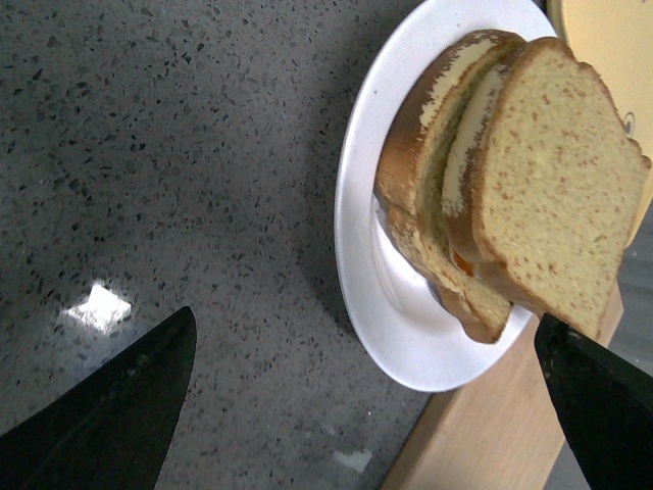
What's the depth of the point at column 594, row 120 in this frame? I need it in centimetres. Answer in JSON.

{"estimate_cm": 18.5}

Tell me the distance from the viewpoint to the point at column 534, row 37. I need it in centimetres. Answer in JSON.

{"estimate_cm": 20.5}

What's the camera depth reading for the point at column 223, row 355? I need it in centimetres. Answer in JSON.

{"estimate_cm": 16.1}

the depth at the point at column 494, row 409? I need it in centimetres. Answer in JSON.

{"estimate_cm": 29.4}

